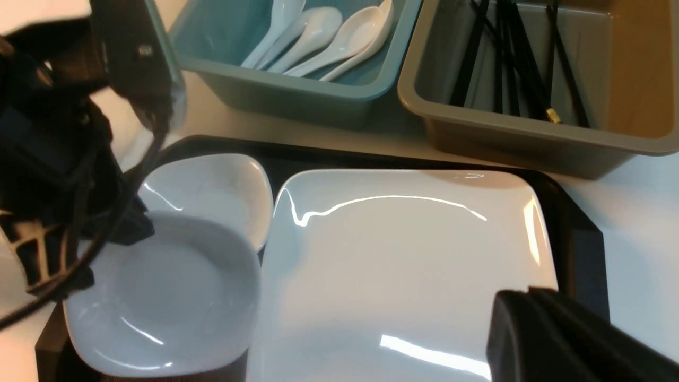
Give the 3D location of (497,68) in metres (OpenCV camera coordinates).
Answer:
(0.162, -0.144, 0.529)

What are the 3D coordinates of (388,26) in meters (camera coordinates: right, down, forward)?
(0.045, -0.197, 0.548)

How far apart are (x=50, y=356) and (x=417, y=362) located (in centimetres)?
28.5

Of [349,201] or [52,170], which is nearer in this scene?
[52,170]

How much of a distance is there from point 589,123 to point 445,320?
25.9 centimetres

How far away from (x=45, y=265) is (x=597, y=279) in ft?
1.215

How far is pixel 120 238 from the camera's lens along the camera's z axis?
304 millimetres

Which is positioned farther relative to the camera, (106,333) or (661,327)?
(661,327)

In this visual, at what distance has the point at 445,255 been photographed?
413mm

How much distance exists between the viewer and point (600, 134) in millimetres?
370

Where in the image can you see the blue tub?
(297,95)

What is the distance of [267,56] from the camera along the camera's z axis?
0.555m

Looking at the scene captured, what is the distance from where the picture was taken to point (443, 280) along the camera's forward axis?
40.2 cm

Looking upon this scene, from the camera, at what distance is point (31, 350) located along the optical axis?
41.1 centimetres

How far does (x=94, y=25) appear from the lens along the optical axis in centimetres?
23.0

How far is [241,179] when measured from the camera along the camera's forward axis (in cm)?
46.0

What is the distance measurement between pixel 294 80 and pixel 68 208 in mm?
231
